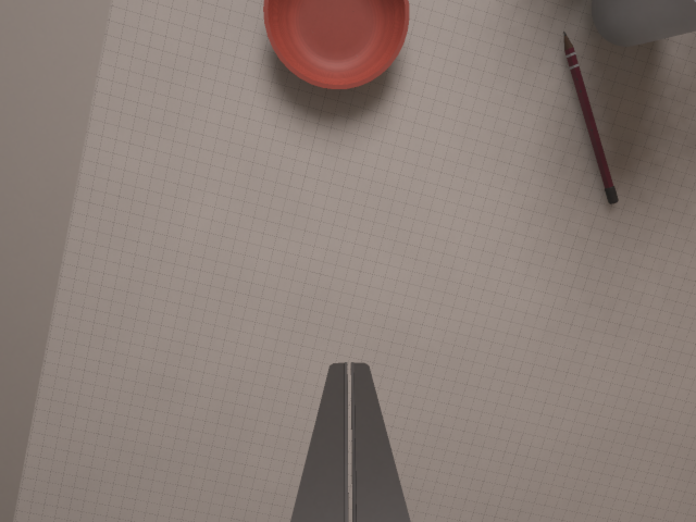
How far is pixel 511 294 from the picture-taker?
1.284 ft

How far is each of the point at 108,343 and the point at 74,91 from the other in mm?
762

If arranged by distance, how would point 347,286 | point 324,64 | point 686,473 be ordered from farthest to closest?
point 686,473 > point 347,286 > point 324,64

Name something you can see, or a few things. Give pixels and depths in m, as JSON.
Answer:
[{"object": "pencil", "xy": [589, 121], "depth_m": 0.367}, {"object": "bowl", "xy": [336, 38], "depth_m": 0.350}]

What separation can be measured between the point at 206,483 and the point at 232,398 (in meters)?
0.076

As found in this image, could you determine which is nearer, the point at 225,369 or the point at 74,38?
the point at 225,369

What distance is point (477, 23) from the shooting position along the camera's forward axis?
0.358 metres

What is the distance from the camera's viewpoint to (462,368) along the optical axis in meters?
0.398

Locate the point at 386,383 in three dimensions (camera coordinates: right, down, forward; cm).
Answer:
(3.1, 9.8, 39.7)

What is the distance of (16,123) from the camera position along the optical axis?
0.944 m

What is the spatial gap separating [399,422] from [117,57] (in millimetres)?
347

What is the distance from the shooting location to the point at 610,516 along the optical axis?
1.402 feet

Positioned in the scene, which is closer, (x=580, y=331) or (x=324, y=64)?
(x=324, y=64)

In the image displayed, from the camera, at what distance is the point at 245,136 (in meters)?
0.361

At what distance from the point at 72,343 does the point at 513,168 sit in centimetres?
36.2

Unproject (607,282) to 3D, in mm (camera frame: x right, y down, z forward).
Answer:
(207, 17, 394)

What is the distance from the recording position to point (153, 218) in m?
0.366

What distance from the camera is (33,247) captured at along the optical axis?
38.64 inches
